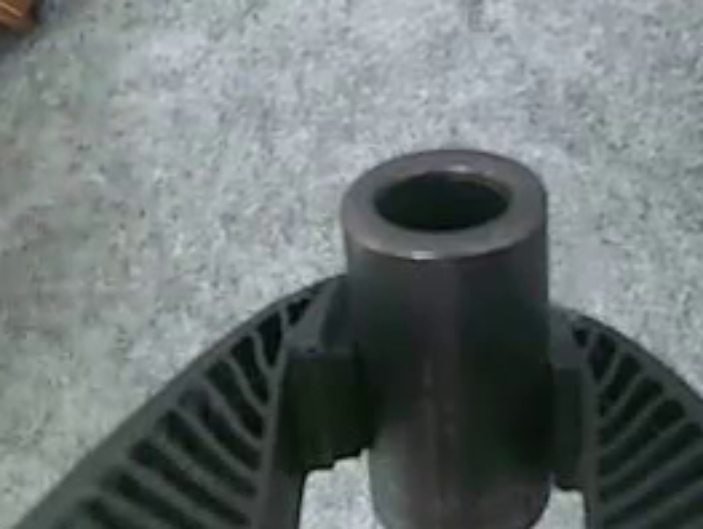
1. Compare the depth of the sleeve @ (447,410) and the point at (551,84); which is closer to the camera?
sleeve @ (447,410)
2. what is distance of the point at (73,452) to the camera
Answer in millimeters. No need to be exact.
272
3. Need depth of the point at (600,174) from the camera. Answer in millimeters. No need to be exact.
227
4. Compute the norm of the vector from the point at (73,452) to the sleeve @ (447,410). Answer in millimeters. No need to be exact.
169
